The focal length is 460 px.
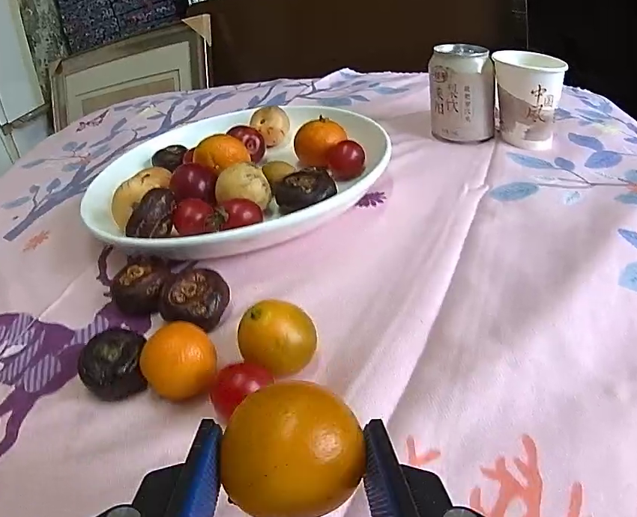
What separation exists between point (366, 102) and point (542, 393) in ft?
1.43

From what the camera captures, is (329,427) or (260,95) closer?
(329,427)

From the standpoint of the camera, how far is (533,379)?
7.45 inches

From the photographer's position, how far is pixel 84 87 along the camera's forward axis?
1340mm

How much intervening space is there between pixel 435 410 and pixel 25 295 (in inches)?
12.08

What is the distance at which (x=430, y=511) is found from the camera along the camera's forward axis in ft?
0.25

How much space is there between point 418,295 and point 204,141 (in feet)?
0.70

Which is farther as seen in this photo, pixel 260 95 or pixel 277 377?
pixel 260 95

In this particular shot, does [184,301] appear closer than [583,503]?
No

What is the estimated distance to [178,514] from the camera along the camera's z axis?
0.243 ft

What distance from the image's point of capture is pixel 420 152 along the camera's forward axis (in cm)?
40.9

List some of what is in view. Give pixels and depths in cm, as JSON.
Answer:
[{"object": "paper cup", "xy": [529, 99], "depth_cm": 36.5}, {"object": "drink can", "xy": [460, 93], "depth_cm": 39.2}]

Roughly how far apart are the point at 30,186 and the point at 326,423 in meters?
0.56

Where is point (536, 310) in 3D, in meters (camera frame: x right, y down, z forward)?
(0.114, 0.024, 0.221)

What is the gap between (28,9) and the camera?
123.2 cm

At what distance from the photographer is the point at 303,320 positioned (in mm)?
212

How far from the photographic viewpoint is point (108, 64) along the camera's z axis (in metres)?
1.29

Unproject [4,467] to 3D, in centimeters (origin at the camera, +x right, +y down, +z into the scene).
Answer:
(-16.6, 10.5, 18.3)
